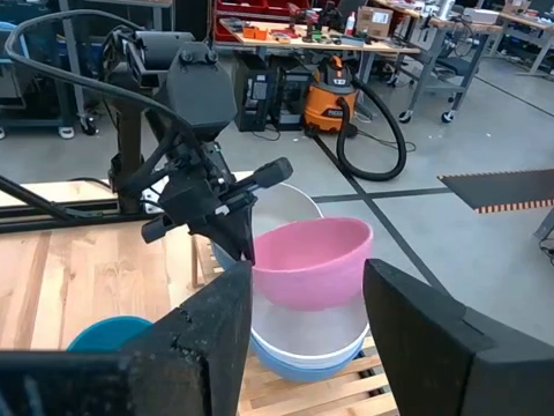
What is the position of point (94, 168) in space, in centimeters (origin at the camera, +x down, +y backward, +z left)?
(-26.6, -245.9, 122.5)

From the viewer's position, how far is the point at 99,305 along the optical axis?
2.268ft

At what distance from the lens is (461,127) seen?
390.2 centimetres

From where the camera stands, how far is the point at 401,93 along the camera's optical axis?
4287mm

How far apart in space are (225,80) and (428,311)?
1.027ft

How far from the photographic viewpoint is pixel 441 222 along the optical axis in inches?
100.22

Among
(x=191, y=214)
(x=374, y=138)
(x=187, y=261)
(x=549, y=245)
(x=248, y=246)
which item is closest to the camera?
(x=191, y=214)

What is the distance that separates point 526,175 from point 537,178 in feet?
0.29

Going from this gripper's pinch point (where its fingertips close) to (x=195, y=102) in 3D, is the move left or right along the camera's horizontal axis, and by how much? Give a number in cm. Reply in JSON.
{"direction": "left", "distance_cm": 8.0}

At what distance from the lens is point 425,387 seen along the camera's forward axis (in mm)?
72

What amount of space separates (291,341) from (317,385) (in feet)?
0.24

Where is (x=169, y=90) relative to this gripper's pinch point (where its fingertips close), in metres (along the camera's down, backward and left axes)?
(-0.119, -0.208, 0.101)

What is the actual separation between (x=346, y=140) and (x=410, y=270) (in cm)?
152.0

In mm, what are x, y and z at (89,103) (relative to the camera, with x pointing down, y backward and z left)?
(-828, -2913, 1489)

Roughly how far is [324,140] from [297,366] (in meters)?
3.00

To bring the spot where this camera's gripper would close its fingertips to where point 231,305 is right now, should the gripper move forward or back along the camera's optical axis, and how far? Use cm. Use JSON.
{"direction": "back", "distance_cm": 3.5}

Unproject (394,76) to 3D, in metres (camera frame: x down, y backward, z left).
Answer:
(-1.492, -4.261, -1.332)

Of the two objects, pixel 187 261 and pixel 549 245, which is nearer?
pixel 187 261

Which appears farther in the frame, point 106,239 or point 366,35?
point 366,35

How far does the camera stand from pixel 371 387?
0.47 meters

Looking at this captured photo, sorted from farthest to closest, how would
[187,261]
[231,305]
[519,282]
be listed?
[519,282], [187,261], [231,305]

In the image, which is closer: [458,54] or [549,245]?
[549,245]

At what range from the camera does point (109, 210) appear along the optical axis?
2.900 feet

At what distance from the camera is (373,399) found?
45.3cm

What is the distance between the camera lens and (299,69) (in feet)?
10.31

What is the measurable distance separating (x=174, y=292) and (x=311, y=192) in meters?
1.95

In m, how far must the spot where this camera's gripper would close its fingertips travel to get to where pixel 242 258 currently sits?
0.33
